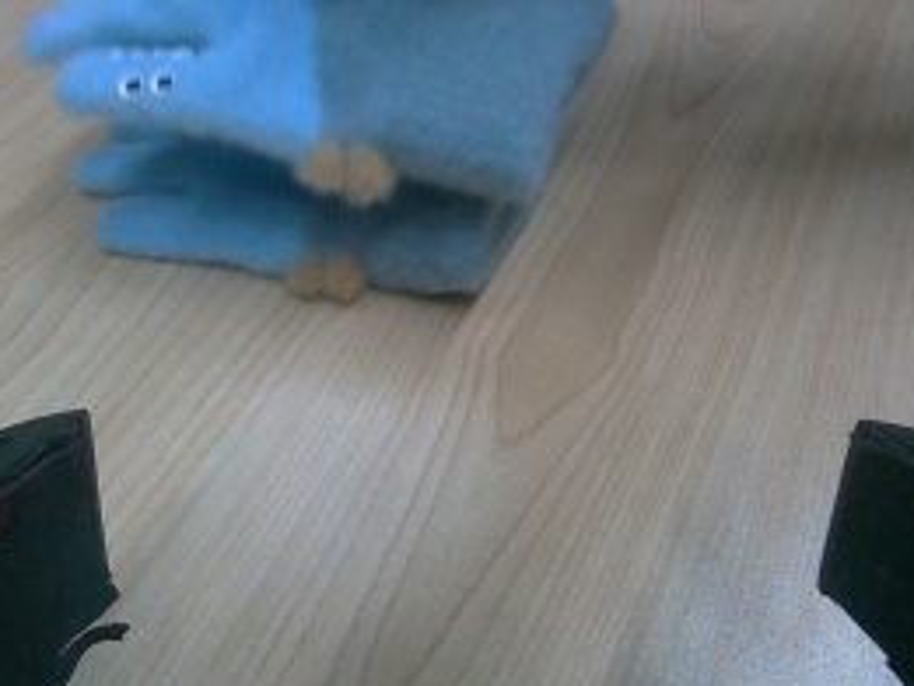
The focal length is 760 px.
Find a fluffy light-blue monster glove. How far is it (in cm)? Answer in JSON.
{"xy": [379, 92], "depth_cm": 14.9}
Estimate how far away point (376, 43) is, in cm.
14.8
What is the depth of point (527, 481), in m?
0.146
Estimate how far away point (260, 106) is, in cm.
15.3
